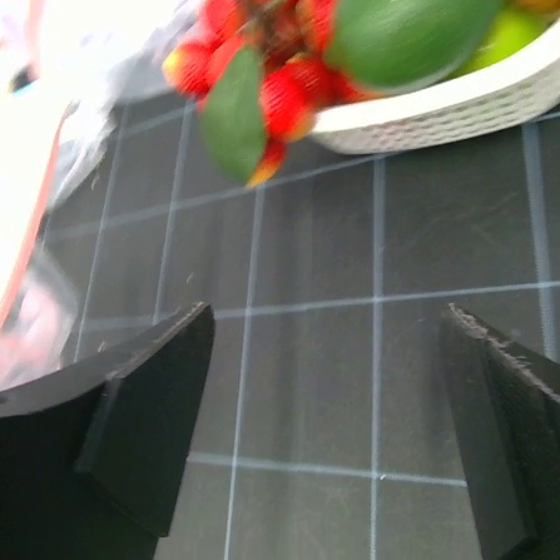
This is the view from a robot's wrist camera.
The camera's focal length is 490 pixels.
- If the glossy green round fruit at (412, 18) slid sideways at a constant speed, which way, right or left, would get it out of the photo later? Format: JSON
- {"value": "left"}
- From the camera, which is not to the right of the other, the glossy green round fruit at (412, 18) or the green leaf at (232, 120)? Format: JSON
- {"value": "the green leaf"}
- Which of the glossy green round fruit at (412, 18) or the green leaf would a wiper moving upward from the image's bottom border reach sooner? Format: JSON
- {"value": "the green leaf"}
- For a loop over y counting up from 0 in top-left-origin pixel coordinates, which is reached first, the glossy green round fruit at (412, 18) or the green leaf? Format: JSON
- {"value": "the glossy green round fruit"}
